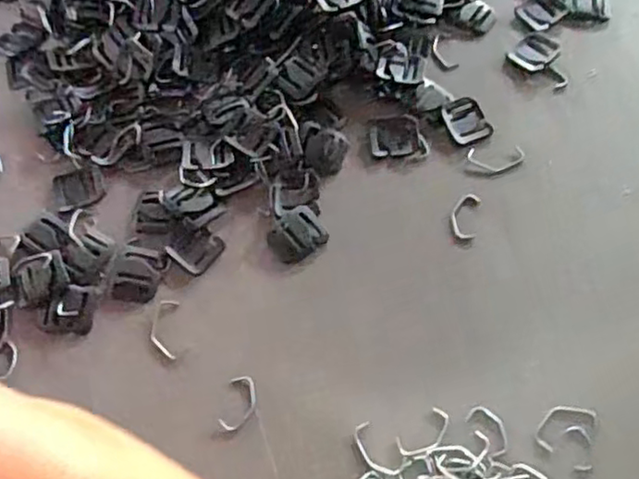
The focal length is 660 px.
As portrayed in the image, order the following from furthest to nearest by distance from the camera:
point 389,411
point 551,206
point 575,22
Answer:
point 575,22 > point 551,206 > point 389,411

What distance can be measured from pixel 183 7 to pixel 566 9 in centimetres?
29.6

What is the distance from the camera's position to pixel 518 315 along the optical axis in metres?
0.401

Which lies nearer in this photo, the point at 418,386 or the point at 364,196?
the point at 418,386

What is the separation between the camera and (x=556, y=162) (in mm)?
450

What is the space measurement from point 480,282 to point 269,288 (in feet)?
0.433

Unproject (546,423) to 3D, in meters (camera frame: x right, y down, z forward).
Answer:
(0.128, 0.105, 0.370)

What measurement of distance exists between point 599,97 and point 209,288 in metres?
0.307

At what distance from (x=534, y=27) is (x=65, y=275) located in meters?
0.388

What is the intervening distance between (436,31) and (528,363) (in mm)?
260

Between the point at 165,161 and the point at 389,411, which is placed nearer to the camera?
the point at 389,411

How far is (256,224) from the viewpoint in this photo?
430 millimetres

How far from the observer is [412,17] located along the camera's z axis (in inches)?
19.47

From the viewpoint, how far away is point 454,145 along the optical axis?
45.9 centimetres

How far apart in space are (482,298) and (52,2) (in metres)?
0.386

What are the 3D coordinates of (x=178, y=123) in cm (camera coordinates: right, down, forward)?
(-9.9, -8.2, 46.5)

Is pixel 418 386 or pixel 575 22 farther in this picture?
pixel 575 22

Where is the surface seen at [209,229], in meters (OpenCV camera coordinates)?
(-0.072, -0.006, 0.430)

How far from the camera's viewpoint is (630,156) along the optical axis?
1.466ft

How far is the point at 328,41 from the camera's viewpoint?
0.473 meters

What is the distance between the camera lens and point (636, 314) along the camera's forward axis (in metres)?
0.400

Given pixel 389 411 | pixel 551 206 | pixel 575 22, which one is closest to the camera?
pixel 389 411

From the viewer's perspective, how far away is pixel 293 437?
37.2 cm
